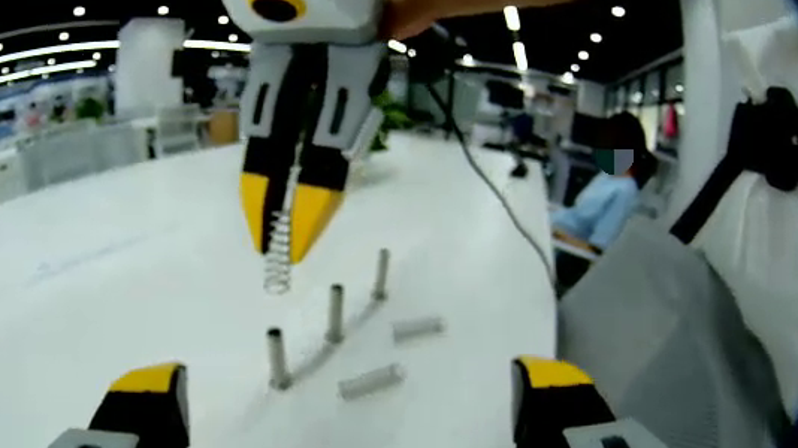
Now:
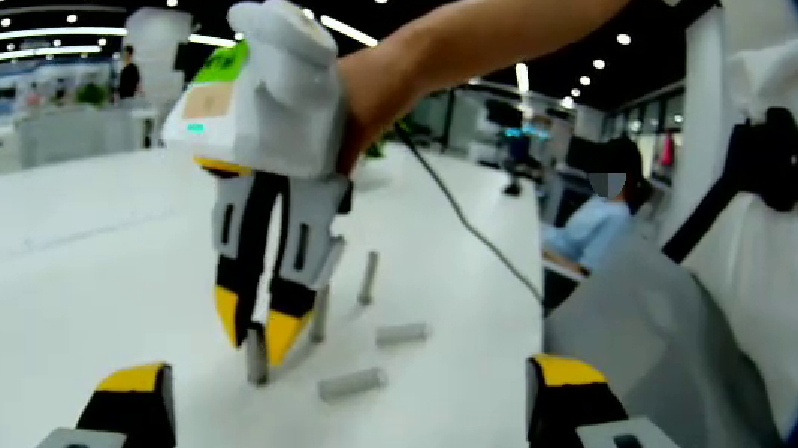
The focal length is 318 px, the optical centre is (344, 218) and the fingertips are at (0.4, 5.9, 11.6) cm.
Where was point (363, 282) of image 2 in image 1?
[377, 280]
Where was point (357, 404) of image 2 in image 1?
[376, 401]
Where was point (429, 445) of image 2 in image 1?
[448, 437]
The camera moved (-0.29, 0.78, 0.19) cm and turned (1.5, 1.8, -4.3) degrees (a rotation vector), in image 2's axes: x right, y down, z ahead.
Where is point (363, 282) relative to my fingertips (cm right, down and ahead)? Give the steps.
Same point in image 1: (377, 280)
Lens distortion: small
Without the rotation = (377, 280) rotated by (-1.5, -1.8, 4.3) degrees = (362, 290)
Disparity in y = 290 - 282 = 8 px, too small to triangulate
Estimated depth ≈ 33.8 cm
Right of the camera ≈ 2.1 cm
Down from the camera ≈ 7.0 cm
Offset = (right, down, depth) - fingertips = (2.1, 7.0, 33.8) - (0.4, 5.9, 11.6) = (1.7, 1.1, 22.2) cm
Between the fingers? no
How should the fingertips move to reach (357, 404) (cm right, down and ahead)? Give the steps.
Same point in image 1: (376, 401)
Lens distortion: too large to triangulate
Estimated depth ≈ 20.9 cm
Right of the camera ≈ 1.0 cm
Down from the camera ≈ 13.9 cm
Offset = (right, down, depth) - fingertips = (1.0, 13.9, 20.9) - (0.4, 5.9, 11.6) = (0.6, 8.0, 9.3) cm
Between the fingers? no
